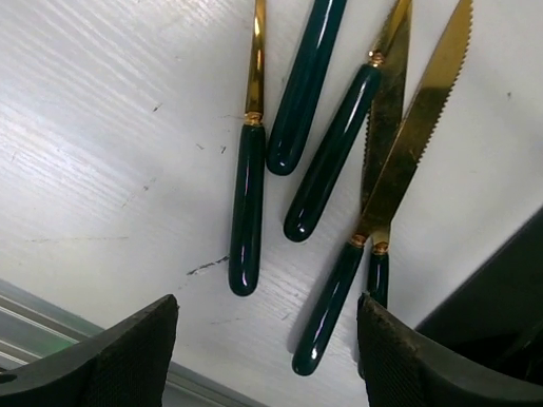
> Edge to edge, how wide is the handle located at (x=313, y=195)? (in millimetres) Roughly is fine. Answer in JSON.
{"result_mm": 12}
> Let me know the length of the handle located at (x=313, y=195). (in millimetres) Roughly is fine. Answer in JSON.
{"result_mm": 81}
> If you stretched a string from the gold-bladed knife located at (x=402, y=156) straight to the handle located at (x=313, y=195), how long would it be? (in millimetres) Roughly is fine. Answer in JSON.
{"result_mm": 45}
